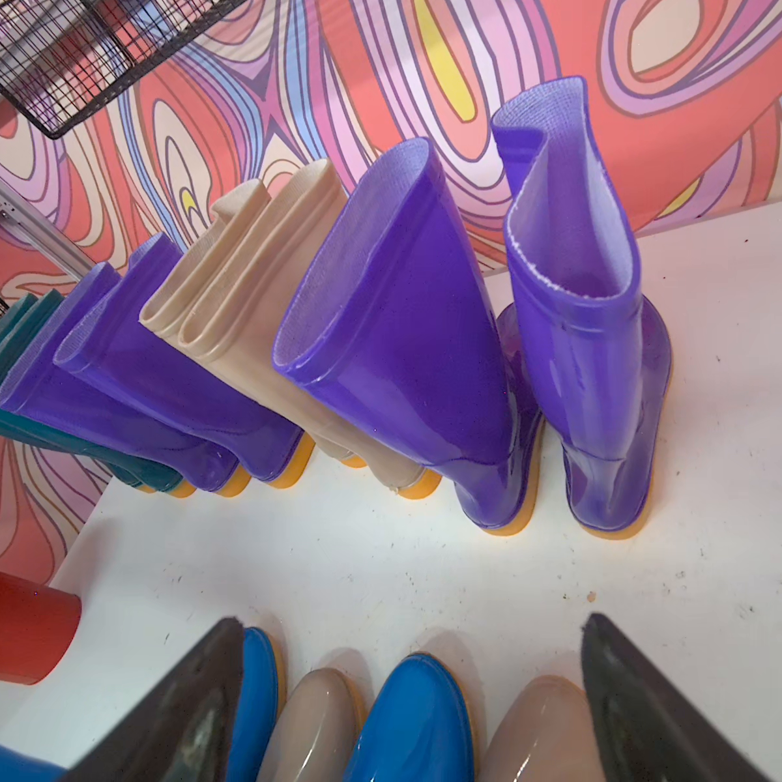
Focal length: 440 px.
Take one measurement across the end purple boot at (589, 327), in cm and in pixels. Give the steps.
Actual size ≈ 26.7 cm
Edge pixels: (518, 96), (644, 505)
Size in pixels = √((644 - 518)² + (505 - 96)²) = 428 px
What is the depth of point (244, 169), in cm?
61.5
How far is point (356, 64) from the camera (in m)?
0.485
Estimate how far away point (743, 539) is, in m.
0.312
